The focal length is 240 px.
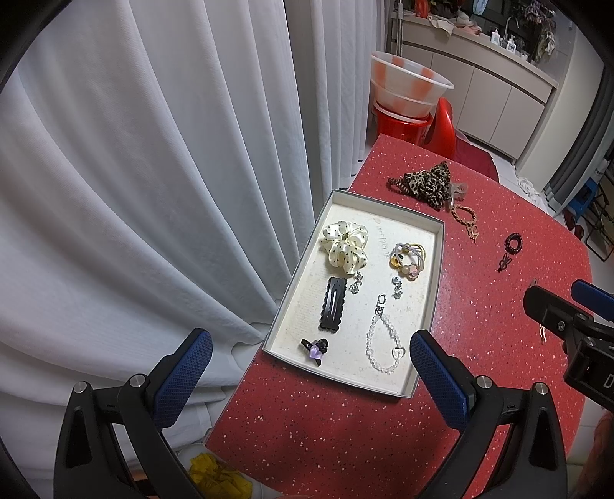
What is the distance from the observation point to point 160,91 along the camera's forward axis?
17.5 cm

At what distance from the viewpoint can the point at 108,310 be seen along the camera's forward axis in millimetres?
289

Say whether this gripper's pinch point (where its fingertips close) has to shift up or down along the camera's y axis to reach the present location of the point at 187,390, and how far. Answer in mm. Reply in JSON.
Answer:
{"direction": "down", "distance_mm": 21}

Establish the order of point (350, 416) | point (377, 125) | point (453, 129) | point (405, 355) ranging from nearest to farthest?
point (350, 416)
point (405, 355)
point (453, 129)
point (377, 125)

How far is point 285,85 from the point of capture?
0.363m

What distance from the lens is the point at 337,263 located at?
34.9 centimetres

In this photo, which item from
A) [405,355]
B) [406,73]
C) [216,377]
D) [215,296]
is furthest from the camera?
[406,73]

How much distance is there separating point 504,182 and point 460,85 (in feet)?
2.471

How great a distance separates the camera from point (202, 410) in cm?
63.1

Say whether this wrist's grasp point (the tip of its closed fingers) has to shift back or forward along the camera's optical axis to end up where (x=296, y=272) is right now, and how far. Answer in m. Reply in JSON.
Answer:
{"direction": "forward", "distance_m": 0.213}

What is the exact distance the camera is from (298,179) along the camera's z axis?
1.951ft

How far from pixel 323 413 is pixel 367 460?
10.2 cm

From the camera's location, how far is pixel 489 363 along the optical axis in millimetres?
277

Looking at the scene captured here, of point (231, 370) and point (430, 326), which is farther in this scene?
point (231, 370)

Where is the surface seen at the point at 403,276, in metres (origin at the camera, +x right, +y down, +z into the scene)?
(0.151, 0.024, 0.357)

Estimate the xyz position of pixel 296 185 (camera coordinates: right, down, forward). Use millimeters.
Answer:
(-34, -199, 604)

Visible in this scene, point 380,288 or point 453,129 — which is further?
point 453,129

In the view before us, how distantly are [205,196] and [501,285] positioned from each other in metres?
0.531

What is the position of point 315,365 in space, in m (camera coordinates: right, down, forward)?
(0.009, 0.146, 0.310)

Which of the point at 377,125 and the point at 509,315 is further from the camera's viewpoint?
the point at 377,125

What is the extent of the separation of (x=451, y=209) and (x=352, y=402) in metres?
0.399

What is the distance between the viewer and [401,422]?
0.261 metres

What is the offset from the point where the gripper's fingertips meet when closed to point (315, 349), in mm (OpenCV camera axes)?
(9, 81, 167)

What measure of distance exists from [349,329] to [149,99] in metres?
0.392

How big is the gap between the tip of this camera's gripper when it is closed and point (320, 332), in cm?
21.3

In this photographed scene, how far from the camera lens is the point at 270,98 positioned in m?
0.369

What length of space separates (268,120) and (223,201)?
0.556ft
